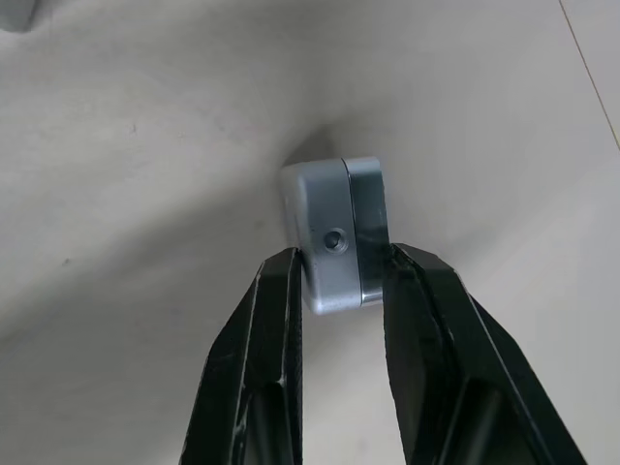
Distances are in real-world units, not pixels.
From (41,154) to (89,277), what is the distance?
36 millimetres

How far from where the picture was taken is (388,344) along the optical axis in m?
0.088

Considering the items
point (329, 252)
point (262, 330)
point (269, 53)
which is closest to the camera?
point (262, 330)

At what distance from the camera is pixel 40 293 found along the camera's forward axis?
0.103m

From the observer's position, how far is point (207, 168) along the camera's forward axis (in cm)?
11.6

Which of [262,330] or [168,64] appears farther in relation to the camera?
[168,64]

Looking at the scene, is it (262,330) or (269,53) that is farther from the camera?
(269,53)

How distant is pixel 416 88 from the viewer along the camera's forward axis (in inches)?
5.44

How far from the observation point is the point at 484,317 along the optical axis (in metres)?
0.065

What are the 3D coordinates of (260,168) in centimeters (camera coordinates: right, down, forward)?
(-1.4, -2.0, 12.0)

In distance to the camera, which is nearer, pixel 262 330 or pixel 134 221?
pixel 262 330

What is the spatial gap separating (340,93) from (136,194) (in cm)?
7.3

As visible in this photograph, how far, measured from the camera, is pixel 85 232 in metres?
0.107

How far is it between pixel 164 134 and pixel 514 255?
138 millimetres

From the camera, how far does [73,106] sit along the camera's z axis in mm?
104

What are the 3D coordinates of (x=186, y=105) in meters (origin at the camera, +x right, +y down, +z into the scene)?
(-0.035, -0.037, 0.114)

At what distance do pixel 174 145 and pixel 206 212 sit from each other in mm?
22

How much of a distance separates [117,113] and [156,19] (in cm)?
3.0

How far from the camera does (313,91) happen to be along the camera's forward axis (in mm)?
126

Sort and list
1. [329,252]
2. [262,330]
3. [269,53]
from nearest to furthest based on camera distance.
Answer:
[262,330] < [329,252] < [269,53]

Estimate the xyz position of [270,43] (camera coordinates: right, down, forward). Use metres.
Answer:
(-0.011, -0.060, 0.122)

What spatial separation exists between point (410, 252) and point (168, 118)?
3.08 inches

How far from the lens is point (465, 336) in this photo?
0.203 feet
